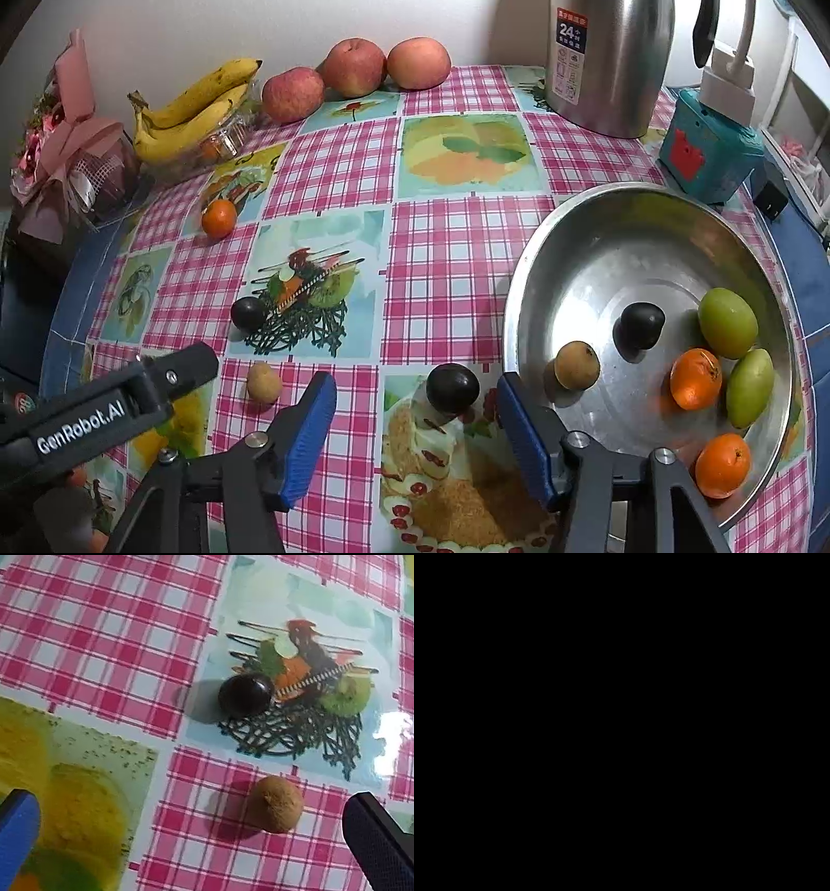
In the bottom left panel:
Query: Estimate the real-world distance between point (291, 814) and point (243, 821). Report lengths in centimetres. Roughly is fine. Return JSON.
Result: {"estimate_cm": 3}
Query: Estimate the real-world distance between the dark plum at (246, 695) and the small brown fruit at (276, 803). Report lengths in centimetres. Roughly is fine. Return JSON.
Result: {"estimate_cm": 5}
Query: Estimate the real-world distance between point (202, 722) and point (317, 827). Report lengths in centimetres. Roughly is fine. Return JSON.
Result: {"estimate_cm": 8}
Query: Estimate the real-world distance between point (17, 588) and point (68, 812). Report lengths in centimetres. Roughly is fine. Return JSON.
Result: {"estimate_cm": 12}
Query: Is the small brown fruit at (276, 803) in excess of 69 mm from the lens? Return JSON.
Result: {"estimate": true}
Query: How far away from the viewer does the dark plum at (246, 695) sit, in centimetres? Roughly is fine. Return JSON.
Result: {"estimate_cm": 16}
